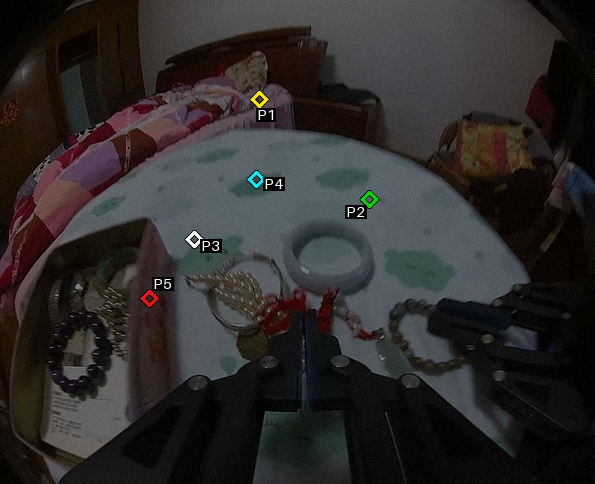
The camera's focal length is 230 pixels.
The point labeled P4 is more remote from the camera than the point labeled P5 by fifteen centimetres.
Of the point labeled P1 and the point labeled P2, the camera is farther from the point labeled P1.
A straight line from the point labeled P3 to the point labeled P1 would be one hundred forty-three centimetres long.
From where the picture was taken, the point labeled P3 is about twenty-one centimetres away.
